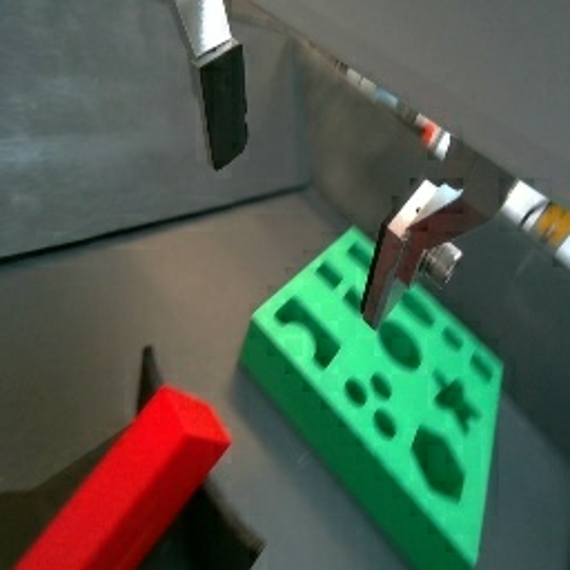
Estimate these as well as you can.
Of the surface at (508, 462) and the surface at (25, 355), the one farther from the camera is the surface at (508, 462).
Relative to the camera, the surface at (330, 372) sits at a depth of 31 centimeters.
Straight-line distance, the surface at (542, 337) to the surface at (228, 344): 41 centimeters.
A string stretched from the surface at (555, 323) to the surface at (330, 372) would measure 34 centimeters.
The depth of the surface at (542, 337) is 45 centimeters.
